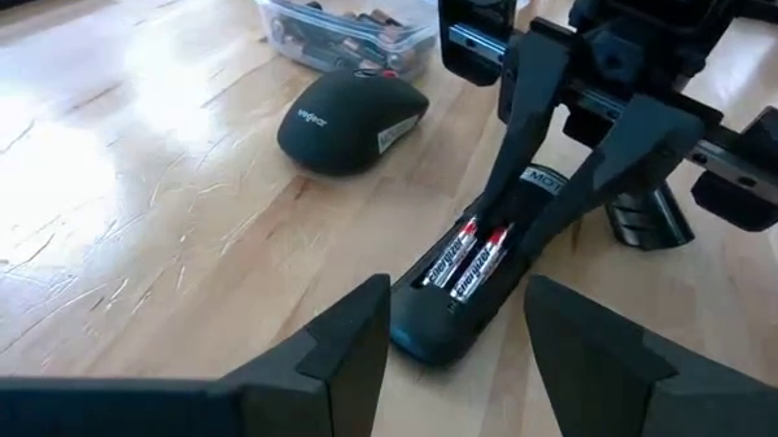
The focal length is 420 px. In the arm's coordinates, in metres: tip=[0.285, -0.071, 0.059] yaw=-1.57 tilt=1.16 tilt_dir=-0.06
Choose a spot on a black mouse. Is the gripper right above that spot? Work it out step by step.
Black mouse: pixel (353, 114)
Going straight down, the gripper lands at: (420, 407)
Offset right in the image ~ -0.042 m
Offset up in the image ~ 0.145 m
Image right, in the arm's axes = (cos(yaw), sin(yaw)) = (cos(-1.57), sin(-1.57)) = (0.001, -1.000)
Image up, in the arm's axes = (-sin(yaw), cos(yaw)) = (1.000, 0.001)
Move = offset right * image right + offset up * image up = -0.042 * (0.001, -1.000) + 0.145 * (1.000, 0.001) = (0.145, 0.042) m
New position = tip + move = (0.285, -0.071) + (0.145, 0.042) = (0.430, -0.029) m
Length of the move = sqrt(0.145**2 + 0.042**2) = 0.151 m
Lined up (within 0.02 m)? 0.151 >= 0.02, so no
